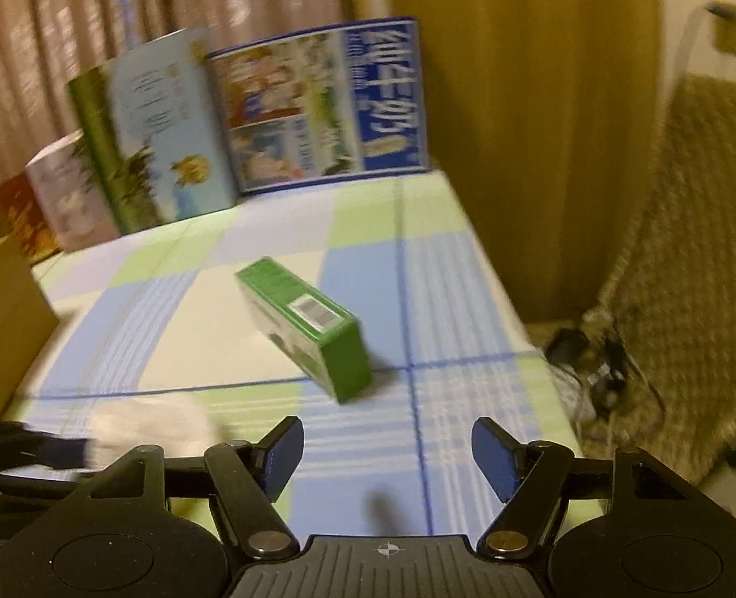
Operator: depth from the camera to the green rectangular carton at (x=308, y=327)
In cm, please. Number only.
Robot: 23.4
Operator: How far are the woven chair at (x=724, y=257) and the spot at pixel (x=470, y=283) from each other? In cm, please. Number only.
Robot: 43.4
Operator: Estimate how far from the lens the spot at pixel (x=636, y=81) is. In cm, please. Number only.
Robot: 54.8
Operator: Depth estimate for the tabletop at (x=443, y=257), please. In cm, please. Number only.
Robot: 37.7
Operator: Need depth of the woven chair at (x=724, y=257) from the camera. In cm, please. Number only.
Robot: 41.2
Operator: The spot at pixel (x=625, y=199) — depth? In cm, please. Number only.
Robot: 70.0
